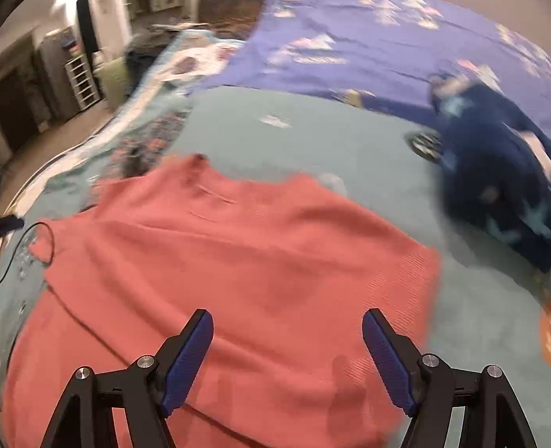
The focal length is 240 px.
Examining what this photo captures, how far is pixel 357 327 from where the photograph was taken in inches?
4.89

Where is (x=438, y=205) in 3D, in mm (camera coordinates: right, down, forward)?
(160, -22, 201)

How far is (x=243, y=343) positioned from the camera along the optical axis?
12.3 cm

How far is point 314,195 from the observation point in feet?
0.646

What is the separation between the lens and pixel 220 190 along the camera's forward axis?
0.224 meters

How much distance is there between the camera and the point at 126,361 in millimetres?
121

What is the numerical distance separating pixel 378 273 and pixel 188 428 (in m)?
0.156

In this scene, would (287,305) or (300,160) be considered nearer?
(287,305)

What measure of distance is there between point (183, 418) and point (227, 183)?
0.657ft

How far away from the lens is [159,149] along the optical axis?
39.3cm

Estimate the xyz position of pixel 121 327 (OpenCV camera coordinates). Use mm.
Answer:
(-110, 69, 135)

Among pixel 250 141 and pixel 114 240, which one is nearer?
pixel 114 240

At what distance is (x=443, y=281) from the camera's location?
0.152 meters

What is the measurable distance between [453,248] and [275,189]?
0.546 ft

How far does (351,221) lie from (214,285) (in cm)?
11.1

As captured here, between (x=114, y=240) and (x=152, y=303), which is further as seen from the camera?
(x=114, y=240)

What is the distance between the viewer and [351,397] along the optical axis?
0.317 feet
